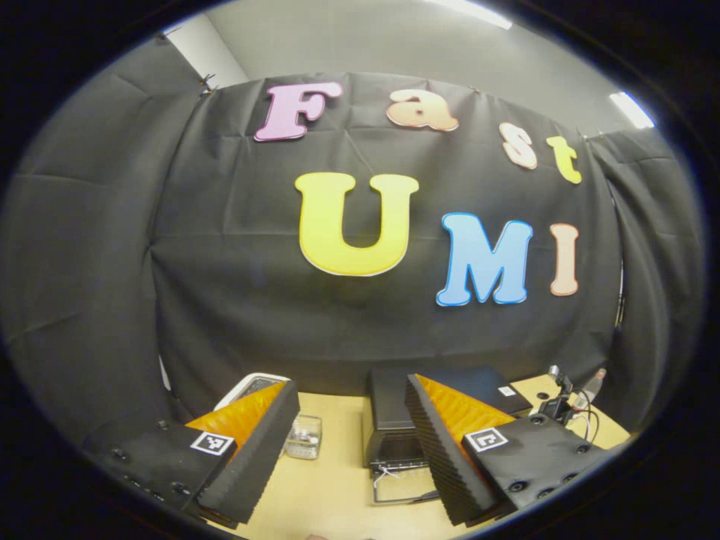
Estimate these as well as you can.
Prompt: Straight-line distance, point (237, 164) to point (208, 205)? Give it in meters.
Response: Approximately 0.177 meters.

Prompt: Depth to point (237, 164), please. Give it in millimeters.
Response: It's 639 millimeters away.

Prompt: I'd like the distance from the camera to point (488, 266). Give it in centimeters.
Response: 69.1 centimeters.

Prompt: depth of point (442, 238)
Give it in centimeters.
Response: I'd estimate 68.8 centimeters.

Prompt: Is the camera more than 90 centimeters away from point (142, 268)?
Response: no

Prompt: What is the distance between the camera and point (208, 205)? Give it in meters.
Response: The depth is 0.631 meters.

